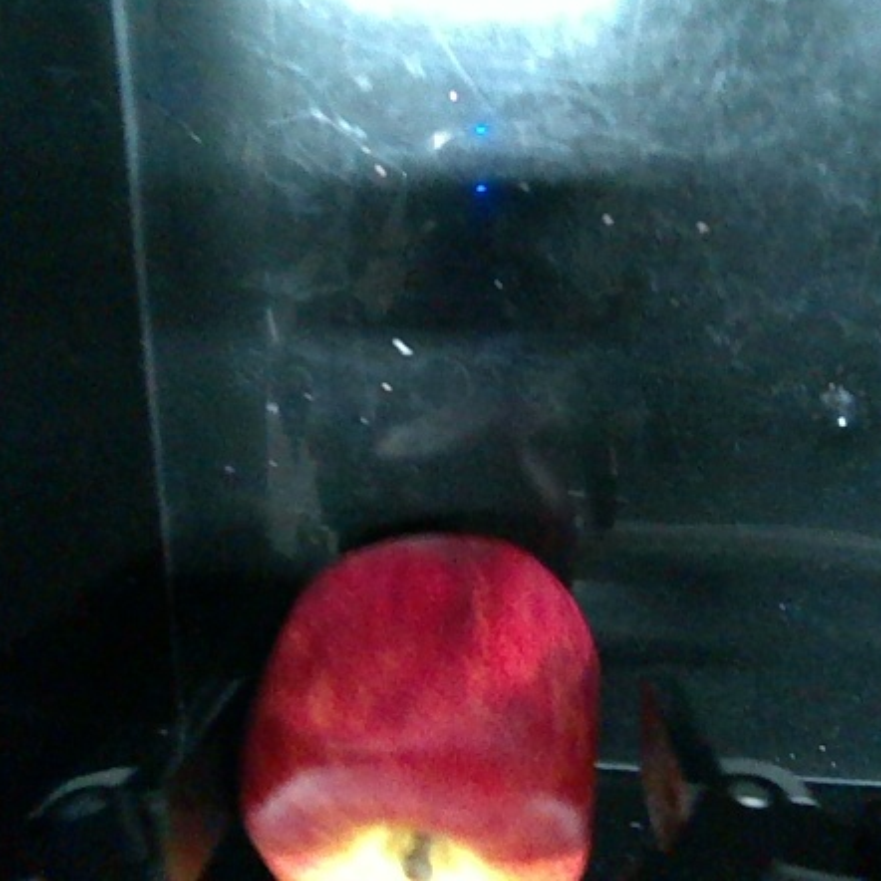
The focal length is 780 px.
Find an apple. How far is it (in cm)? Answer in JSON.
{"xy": [421, 712], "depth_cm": 12.6}
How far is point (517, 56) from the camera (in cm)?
13.9
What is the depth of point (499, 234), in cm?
15.1
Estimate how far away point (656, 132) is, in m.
0.14
